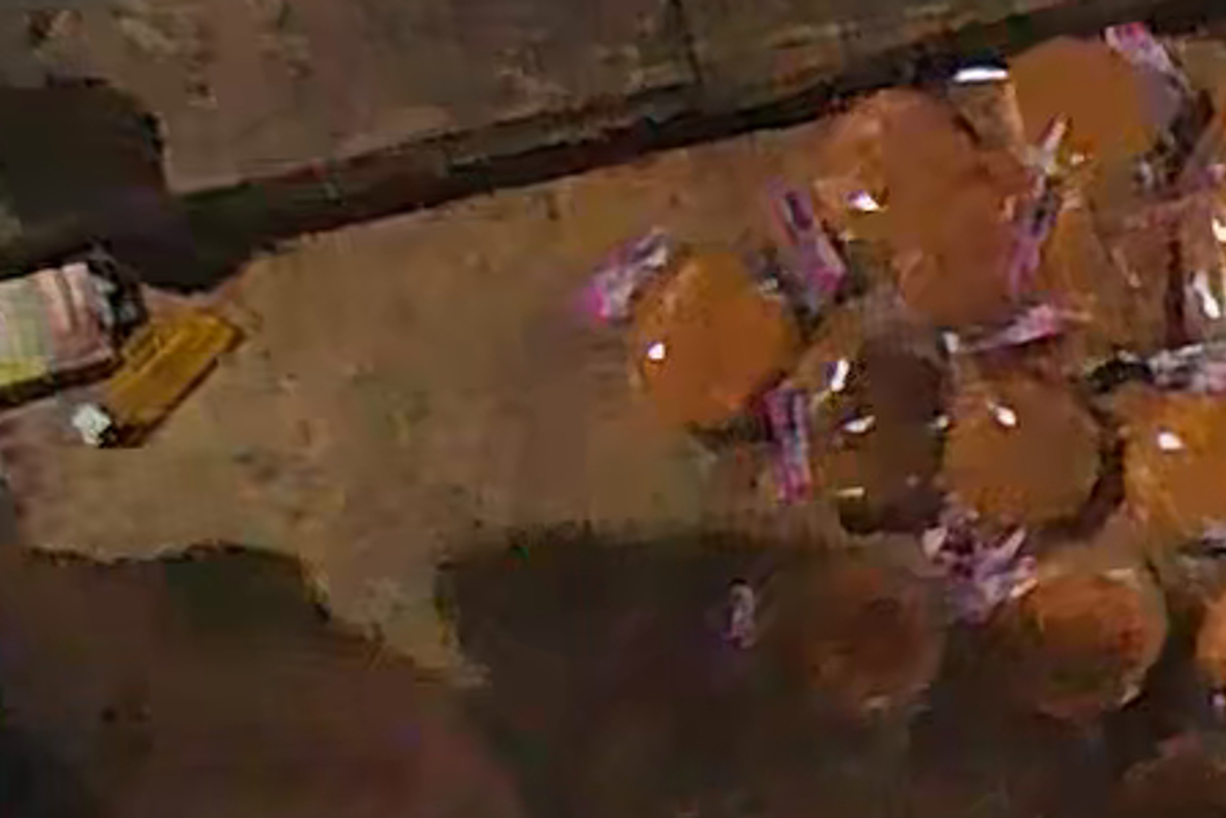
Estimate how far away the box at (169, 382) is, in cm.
87.2
